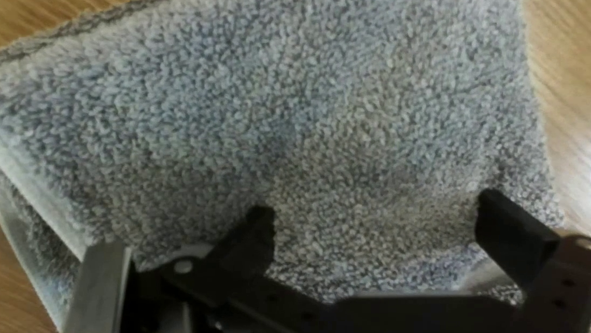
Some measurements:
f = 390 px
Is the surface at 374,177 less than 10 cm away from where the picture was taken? no
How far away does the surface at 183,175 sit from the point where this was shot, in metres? 0.142
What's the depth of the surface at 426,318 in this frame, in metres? 0.087
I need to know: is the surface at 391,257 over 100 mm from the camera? yes
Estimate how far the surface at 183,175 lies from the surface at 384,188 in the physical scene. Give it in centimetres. 7.7
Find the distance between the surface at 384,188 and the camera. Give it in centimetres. 15.6
